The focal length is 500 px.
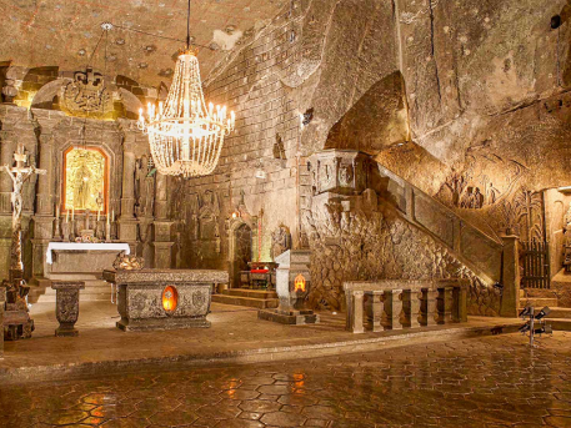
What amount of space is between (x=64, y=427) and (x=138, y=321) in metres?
3.75

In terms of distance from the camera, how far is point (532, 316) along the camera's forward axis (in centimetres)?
689

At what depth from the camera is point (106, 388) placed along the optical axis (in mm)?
4344

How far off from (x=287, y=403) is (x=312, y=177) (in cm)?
853

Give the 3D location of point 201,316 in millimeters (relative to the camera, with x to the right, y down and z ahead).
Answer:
(-1277, 1560, 7518)

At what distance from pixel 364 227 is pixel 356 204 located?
22.4 inches

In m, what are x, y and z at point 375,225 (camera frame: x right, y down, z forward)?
(2.05, 0.26, 11.53)

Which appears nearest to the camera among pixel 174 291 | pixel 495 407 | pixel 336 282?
pixel 495 407

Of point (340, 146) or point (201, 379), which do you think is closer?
point (201, 379)

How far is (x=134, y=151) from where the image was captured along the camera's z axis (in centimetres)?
1525

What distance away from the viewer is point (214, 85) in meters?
15.7

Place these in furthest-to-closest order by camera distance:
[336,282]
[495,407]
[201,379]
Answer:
[336,282] > [201,379] > [495,407]

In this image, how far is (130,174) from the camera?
15.1 m

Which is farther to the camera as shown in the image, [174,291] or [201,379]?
[174,291]

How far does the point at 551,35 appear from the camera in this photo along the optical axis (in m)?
10.5

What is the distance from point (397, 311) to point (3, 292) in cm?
524

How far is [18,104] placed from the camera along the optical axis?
13994 mm

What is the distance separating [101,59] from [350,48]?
296 inches

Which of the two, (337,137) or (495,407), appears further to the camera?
(337,137)

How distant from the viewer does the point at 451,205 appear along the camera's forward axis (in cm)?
1228

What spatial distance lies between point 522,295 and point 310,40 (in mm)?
7624

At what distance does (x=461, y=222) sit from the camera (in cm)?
1041

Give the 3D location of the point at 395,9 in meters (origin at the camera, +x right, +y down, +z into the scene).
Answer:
(2.80, -5.24, 12.91)
